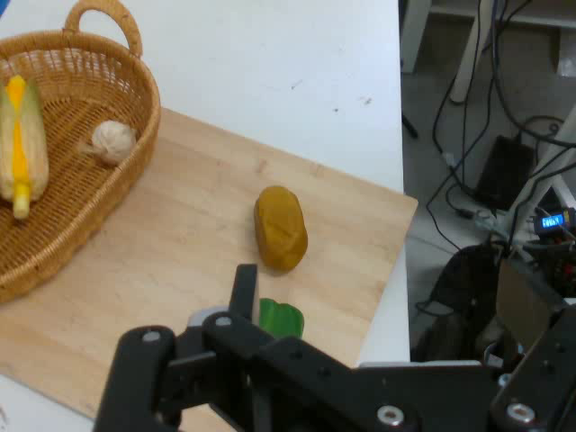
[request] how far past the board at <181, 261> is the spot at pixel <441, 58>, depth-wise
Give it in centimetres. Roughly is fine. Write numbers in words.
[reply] One hundred thirteen centimetres.
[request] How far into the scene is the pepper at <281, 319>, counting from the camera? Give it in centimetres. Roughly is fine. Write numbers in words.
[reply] Forty-nine centimetres.
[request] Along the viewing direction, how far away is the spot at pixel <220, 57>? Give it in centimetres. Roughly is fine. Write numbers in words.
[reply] Seventy-seven centimetres.
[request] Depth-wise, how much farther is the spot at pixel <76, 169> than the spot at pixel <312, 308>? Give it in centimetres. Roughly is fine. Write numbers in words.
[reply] Eight centimetres.
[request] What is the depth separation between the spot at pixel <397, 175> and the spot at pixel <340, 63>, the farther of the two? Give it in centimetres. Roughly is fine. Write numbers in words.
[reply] Eleven centimetres.
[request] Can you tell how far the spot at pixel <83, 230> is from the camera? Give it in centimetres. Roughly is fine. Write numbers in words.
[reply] Fifty-four centimetres.
